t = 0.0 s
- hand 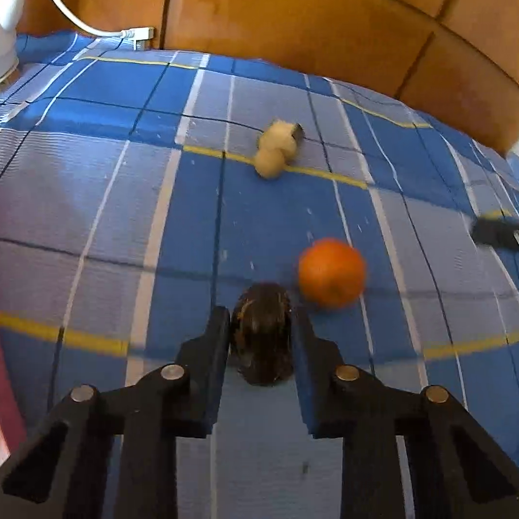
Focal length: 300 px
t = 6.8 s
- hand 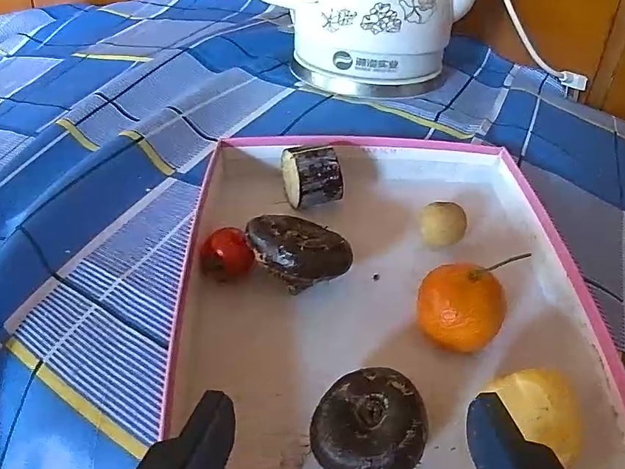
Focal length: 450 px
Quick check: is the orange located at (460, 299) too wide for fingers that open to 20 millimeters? Yep
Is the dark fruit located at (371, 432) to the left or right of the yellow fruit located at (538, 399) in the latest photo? Left
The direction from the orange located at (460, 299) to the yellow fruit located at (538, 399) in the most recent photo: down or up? Down
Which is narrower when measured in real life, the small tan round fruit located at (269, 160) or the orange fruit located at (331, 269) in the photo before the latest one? The small tan round fruit
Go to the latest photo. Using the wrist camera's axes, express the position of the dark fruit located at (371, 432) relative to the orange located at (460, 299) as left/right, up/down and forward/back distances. Left: 40 millimeters, down: 46 millimeters and back: 35 millimeters
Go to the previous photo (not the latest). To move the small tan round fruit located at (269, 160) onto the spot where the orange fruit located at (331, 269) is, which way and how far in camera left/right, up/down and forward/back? Right: 30 millimeters, down: 75 millimeters and back: 67 millimeters
